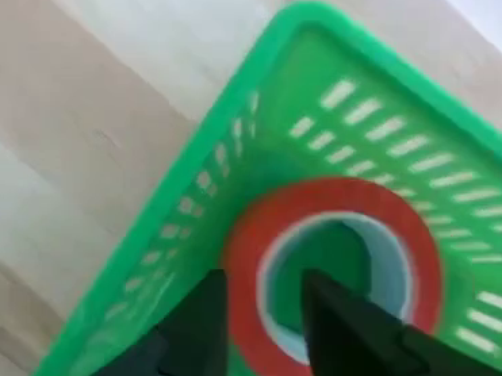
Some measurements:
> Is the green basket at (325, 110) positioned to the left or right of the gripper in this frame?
right
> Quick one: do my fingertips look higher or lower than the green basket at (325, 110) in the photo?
lower
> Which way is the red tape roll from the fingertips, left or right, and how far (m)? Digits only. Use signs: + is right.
0.011
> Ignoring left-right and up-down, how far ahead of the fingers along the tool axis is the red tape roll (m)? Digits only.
0.016
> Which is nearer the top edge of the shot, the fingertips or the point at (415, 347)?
the fingertips
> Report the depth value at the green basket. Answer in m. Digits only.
0.113
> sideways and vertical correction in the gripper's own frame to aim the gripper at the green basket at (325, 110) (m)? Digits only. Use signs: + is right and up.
[0.013, 0.042]
